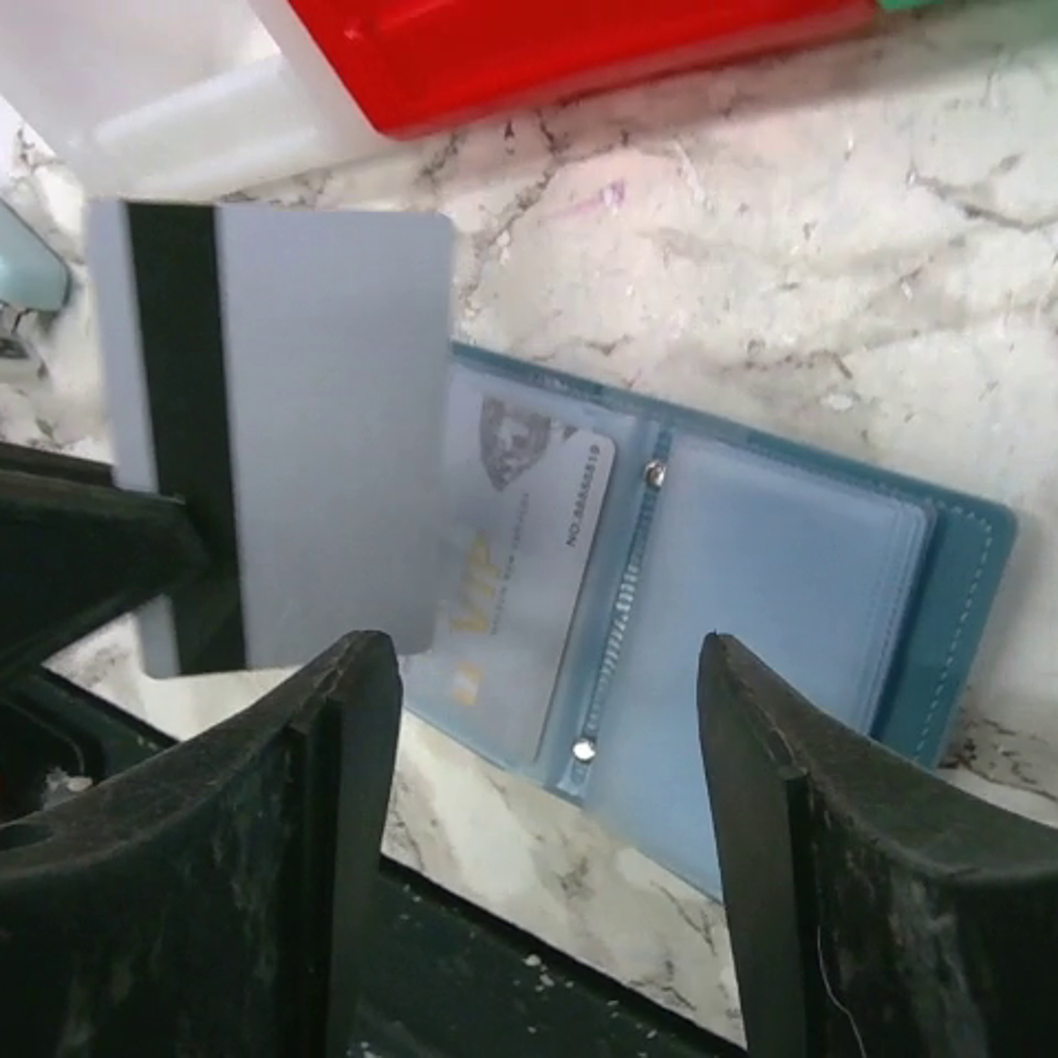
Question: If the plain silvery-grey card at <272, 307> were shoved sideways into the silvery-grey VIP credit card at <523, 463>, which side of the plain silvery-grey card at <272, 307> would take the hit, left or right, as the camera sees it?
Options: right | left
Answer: right

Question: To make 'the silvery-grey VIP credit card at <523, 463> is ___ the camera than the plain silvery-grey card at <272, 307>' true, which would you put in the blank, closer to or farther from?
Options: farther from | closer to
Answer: farther from

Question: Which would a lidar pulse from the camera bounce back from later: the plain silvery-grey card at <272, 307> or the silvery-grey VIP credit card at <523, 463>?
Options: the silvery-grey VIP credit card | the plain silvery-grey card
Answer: the silvery-grey VIP credit card

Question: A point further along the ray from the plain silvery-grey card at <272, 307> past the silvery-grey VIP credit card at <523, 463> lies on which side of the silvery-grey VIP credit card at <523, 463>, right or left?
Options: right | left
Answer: right

